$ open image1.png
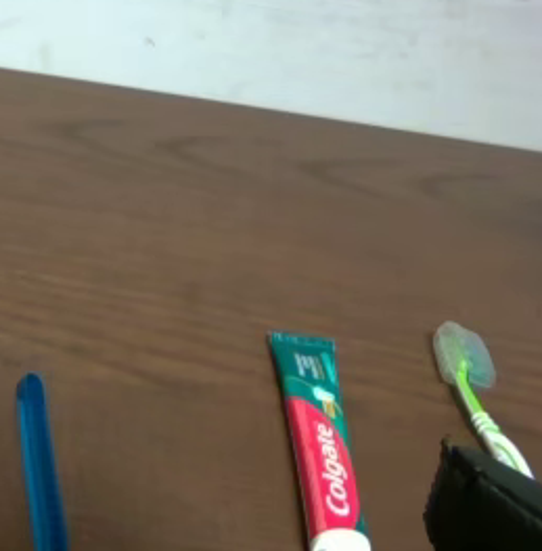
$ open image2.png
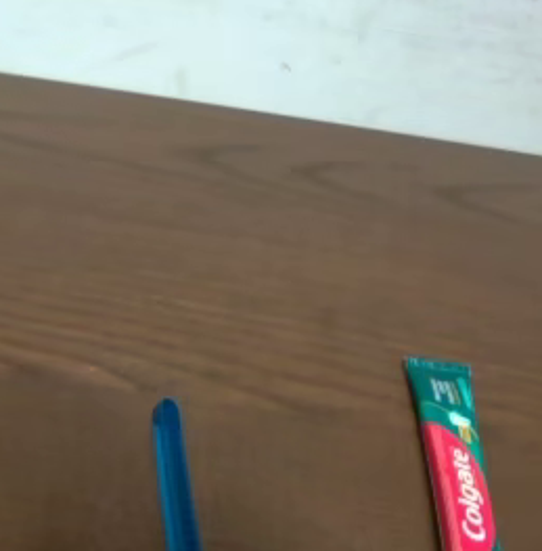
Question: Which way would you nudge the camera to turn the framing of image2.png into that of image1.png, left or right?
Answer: right

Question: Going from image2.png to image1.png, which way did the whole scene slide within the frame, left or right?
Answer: left

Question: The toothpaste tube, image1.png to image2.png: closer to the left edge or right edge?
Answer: right edge

